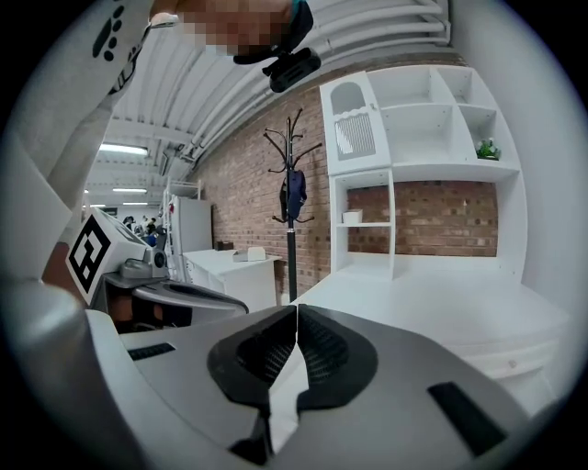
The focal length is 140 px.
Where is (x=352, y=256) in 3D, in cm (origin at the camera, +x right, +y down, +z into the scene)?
(34.6, 13.7, 83.1)

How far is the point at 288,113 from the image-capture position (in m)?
1.096

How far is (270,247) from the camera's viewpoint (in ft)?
4.246

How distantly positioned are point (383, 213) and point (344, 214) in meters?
0.306

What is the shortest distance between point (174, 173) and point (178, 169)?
28.3cm

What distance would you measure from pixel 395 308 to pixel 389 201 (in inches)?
26.75

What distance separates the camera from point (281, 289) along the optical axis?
4.143ft

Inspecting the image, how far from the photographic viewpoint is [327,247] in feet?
3.300

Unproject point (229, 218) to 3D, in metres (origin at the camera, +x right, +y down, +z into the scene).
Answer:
(-0.854, -0.200, 1.625)

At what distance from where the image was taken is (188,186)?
90.00 inches

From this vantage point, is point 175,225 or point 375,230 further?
point 175,225

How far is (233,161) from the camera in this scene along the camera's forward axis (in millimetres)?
1539

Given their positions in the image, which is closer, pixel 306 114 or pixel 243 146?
pixel 306 114

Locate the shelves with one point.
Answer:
[423,156]

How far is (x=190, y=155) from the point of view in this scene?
74.02 inches

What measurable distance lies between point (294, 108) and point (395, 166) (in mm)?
1159

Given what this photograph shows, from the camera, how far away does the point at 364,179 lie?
65.4cm

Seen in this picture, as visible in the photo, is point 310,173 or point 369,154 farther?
point 310,173
